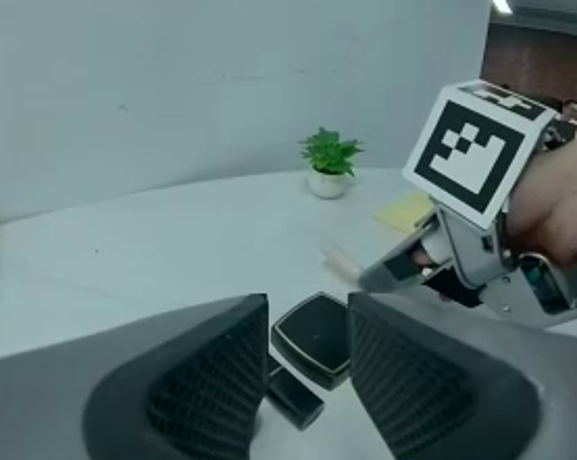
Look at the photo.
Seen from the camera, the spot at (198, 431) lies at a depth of 9 centimetres.
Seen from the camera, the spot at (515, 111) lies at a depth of 14 centimetres.
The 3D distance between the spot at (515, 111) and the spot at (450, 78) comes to 127 centimetres.
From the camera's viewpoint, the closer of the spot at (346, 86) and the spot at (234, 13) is the spot at (234, 13).
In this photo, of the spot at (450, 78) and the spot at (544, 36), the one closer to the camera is the spot at (450, 78).
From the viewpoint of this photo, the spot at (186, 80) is 41 centimetres away.
